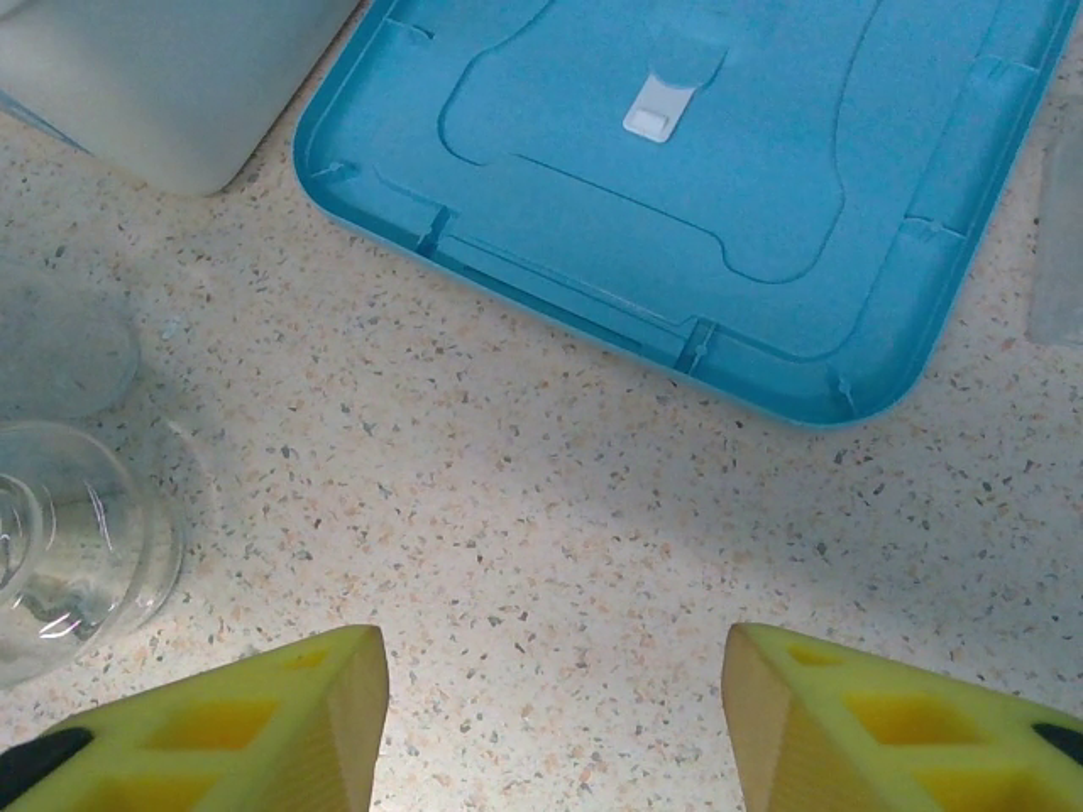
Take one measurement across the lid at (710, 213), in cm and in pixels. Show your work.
Physical size ≈ 23.7 cm
Edges: (330, 213), (990, 213)
Size in the image = 990 - 330 = 660 px
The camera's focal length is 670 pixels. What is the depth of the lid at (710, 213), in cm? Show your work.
Distance = focal length * physical size / size in the image = 670 * 23.7 / 660 = 24.1 cm
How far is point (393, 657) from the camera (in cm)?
22.0
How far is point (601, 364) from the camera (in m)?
0.239
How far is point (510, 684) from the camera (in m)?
0.215
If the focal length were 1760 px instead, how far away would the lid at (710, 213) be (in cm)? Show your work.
Distance = focal length * physical size / size in the image = 1760 * 23.7 / 660 = 63.2 cm
